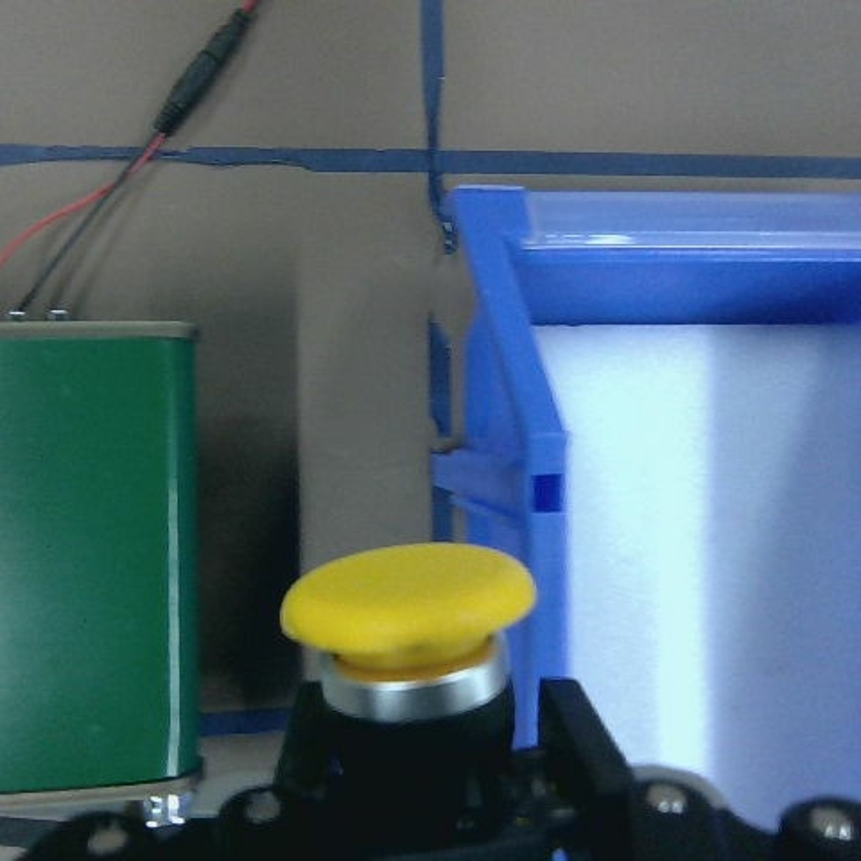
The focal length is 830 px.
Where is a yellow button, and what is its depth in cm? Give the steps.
Location: (411, 608)
Edge pixels: (282, 609), (528, 609)
Size in pixels = 528 - 282 = 246 px
Real size ≈ 4.4 cm
Distance = focal length * real size / size in pixels = 830 * 4.4 / 246 = 14.8 cm
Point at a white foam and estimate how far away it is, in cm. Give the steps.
Location: (721, 503)
Edge pixels: (706, 326), (712, 780)
Size in pixels = sqrt((712 - 706)^2 + (780 - 326)^2) = 454 px
Real size ≈ 19.0 cm
Distance = focal length * real size / size in pixels = 830 * 19.0 / 454 = 34.7 cm
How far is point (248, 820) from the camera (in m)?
0.109
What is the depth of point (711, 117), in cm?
37.9
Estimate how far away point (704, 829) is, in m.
0.106
